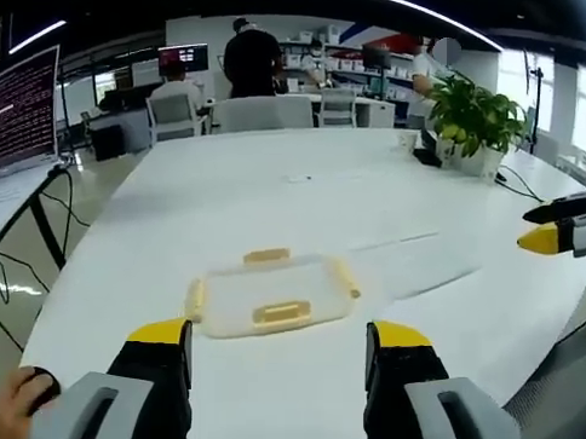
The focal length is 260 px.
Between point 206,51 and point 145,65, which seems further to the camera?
point 145,65

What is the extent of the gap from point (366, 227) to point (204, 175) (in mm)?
430

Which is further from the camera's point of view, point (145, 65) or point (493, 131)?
point (145, 65)

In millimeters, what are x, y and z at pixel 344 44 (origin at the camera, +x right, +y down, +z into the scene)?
(1245, -4007, 4808)

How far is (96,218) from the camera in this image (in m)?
0.44

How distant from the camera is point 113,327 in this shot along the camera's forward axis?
0.762 ft

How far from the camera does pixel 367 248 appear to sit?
1.252ft

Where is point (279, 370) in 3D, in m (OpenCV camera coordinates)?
(-0.012, 0.146, 0.216)

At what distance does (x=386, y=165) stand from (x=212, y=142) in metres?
0.65

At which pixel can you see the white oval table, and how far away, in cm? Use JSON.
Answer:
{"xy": [260, 191], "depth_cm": 54.7}

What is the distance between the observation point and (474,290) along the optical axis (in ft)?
0.95

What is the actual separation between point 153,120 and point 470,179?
2483mm

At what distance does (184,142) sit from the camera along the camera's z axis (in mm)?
964

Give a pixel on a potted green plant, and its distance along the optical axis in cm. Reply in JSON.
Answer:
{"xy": [477, 121], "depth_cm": 58.3}

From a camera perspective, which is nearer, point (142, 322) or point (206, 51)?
point (142, 322)

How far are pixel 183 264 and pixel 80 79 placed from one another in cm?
576.9

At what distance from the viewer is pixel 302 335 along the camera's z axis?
0.25 meters

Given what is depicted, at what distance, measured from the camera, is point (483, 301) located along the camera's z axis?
0.27m

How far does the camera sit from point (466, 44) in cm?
408.6
